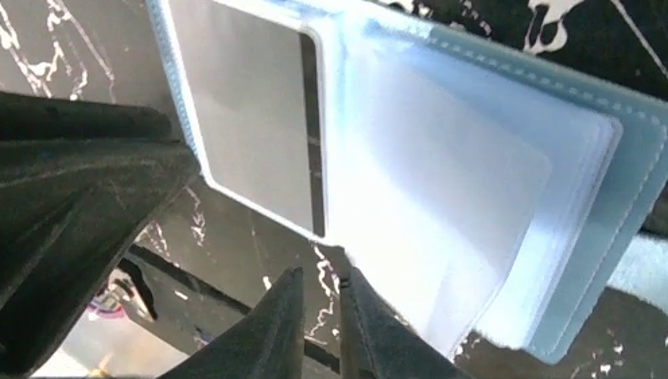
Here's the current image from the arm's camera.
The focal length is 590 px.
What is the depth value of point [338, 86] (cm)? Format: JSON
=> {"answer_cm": 16.1}
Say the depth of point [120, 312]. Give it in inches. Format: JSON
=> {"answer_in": 20.7}
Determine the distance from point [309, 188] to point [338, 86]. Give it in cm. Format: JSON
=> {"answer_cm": 4.6}
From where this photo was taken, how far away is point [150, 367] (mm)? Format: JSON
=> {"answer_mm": 616}
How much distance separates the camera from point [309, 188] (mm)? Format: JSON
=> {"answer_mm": 196}
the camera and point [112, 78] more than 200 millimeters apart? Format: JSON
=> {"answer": true}
